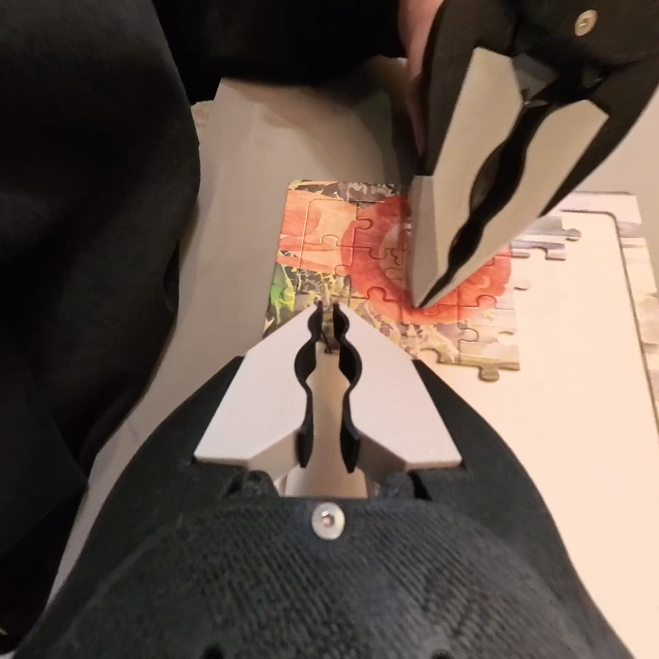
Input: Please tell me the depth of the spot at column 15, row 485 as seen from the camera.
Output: Along the camera's viewing axis, the spot at column 15, row 485 is 10.6 centimeters out.
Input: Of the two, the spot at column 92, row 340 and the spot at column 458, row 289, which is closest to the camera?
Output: Comparing the spot at column 92, row 340 and the spot at column 458, row 289, the smaller distance from the camera belongs to the spot at column 92, row 340.
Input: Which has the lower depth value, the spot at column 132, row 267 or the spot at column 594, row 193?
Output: Comparing the spot at column 132, row 267 and the spot at column 594, row 193, the smaller distance from the camera belongs to the spot at column 132, row 267.
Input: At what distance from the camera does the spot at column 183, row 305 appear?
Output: The photo places the spot at column 183, row 305 at a depth of 16.9 centimeters.
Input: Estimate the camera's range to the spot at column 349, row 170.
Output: Relative to the camera, the spot at column 349, row 170 sits at a depth of 18.9 centimeters.
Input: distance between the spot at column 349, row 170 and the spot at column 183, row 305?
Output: In the real scene, the spot at column 349, row 170 and the spot at column 183, row 305 are separated by 14.1 centimeters, point to point.
